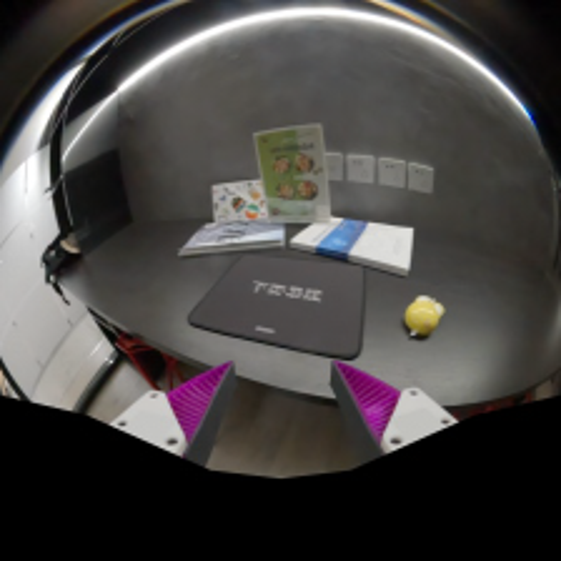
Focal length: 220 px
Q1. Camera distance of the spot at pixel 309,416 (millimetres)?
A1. Around 1066 millimetres.

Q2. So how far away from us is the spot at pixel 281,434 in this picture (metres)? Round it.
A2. Somewhere near 0.98 metres.

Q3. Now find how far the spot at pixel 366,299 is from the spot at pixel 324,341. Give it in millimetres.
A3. Straight line: 134 millimetres.

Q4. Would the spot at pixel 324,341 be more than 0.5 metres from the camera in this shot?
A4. No

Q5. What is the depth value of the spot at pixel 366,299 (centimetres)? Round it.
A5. Maybe 38 centimetres.

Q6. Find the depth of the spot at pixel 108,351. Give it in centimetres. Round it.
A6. Roughly 130 centimetres from the viewpoint.

